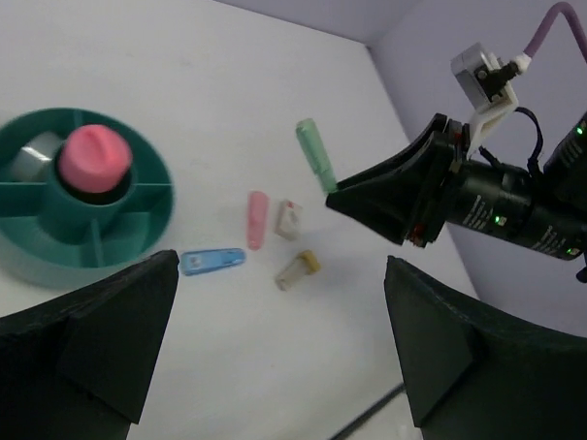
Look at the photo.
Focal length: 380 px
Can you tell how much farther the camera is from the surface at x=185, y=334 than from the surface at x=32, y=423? around 34.1 centimetres
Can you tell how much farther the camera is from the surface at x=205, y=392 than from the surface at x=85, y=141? around 13.7 centimetres
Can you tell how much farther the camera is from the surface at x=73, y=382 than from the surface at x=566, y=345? around 2.2 centimetres
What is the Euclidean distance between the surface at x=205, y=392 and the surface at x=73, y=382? around 35.6 centimetres
